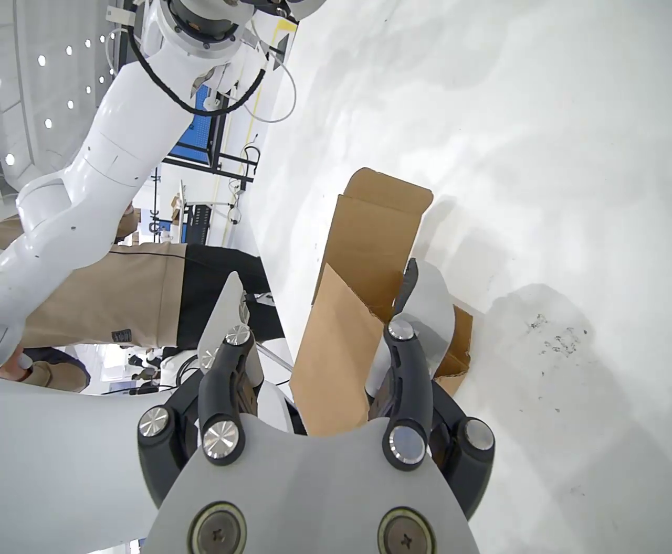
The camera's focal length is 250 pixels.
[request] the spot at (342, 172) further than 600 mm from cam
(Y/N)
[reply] N.
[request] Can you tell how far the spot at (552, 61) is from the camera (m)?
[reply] 0.119 m.
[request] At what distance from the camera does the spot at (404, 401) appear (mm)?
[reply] 66 mm.
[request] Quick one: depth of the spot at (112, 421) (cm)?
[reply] 34.7 cm.
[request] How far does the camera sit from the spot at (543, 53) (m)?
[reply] 0.123 m.
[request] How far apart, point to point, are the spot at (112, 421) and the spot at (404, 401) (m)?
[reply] 0.455 m.
